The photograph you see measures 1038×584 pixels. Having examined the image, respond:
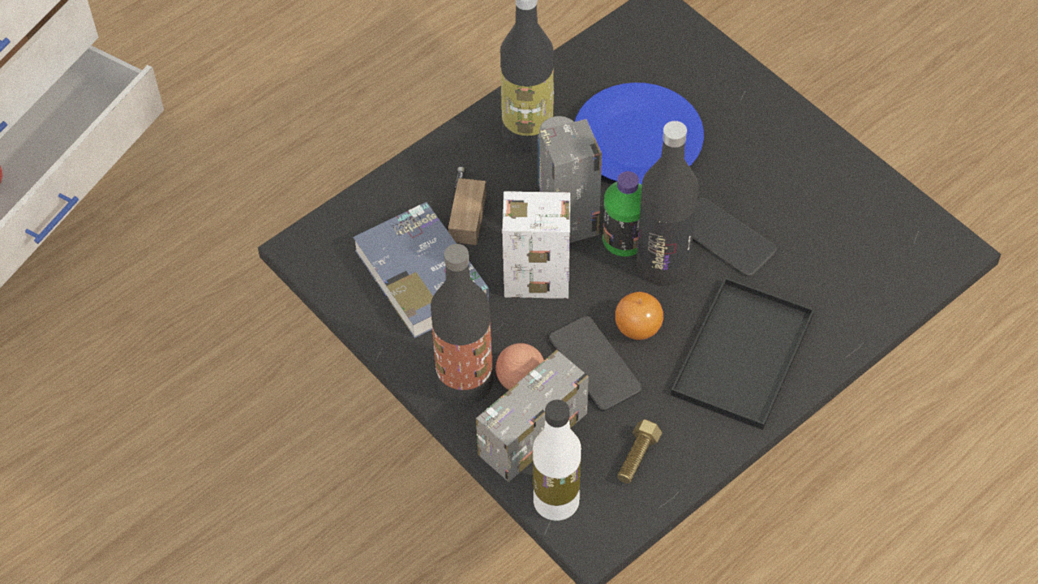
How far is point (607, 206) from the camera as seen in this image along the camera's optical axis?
258.3 cm

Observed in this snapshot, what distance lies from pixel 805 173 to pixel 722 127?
147 mm

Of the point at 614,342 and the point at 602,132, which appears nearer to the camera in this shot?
the point at 614,342

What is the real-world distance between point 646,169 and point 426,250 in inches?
14.15

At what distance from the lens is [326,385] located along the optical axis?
10.666 feet

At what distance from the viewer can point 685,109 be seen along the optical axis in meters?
2.786

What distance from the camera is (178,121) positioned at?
359.4 cm

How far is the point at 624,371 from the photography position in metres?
2.534

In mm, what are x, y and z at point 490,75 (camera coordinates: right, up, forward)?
(-57, 426, 3651)

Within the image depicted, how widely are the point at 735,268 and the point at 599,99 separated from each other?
0.359 metres

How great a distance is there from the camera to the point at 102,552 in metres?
3.073

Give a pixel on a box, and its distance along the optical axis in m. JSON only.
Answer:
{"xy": [536, 244], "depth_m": 2.508}

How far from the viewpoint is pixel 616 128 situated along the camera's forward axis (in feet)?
9.125

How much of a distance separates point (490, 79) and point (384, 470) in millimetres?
892

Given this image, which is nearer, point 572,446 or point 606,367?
point 572,446

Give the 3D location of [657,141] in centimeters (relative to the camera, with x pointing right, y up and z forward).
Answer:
(20.7, 22.5, 276.6)

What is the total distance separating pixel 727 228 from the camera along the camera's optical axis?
2.669 m

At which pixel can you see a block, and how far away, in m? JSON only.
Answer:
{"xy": [467, 211], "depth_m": 2.660}

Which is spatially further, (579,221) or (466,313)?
(579,221)
